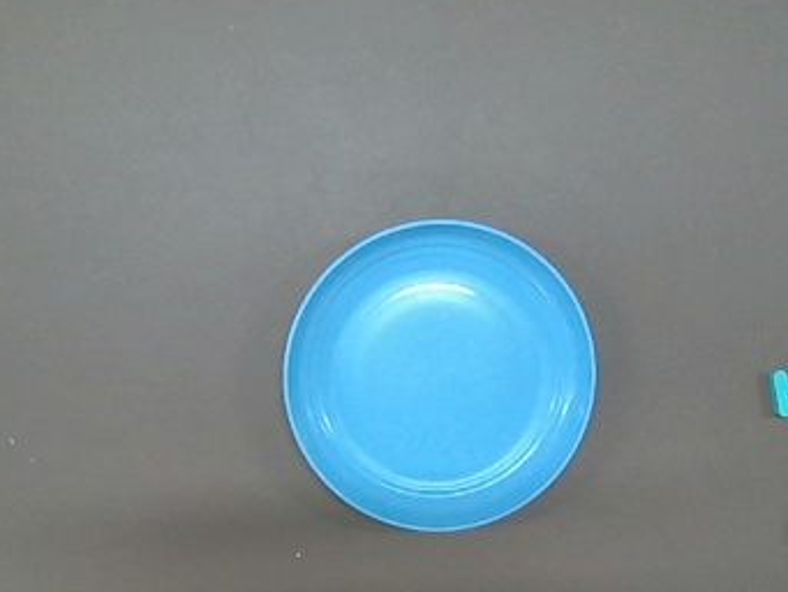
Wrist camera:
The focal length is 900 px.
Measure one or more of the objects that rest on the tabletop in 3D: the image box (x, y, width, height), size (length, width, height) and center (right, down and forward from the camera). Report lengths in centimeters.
blue plate: [284, 220, 312, 312], [19.2, 19.1, 2.0], [2.9, 5.3, 57.9] cm

